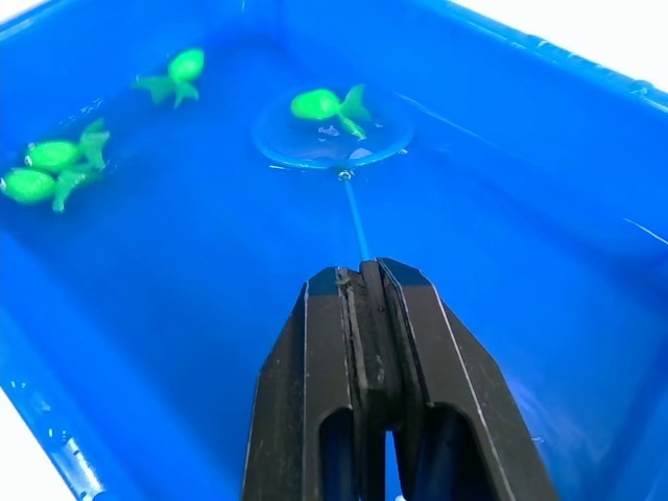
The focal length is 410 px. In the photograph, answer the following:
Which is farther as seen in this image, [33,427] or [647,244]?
[647,244]

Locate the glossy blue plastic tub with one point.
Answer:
(543, 157)

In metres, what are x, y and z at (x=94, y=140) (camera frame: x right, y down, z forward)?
(-0.120, -0.053, 0.202)

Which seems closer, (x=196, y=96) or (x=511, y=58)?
(x=511, y=58)

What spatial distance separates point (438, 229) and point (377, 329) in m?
0.115

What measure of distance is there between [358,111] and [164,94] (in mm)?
105

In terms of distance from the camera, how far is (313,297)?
7.3cm

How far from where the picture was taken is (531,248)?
0.171 meters

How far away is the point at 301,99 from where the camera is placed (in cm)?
19.9

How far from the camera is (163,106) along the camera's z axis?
213mm

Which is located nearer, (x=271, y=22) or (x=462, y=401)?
(x=462, y=401)

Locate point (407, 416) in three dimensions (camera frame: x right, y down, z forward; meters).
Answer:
(0.011, 0.025, 0.061)

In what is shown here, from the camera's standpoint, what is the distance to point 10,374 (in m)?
0.102

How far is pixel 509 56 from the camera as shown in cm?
15.6

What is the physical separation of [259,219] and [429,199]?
75 mm

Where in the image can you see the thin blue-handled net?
(332, 129)

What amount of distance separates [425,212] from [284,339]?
12.6cm

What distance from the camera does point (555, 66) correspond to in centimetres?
14.7

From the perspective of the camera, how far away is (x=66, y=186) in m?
0.187
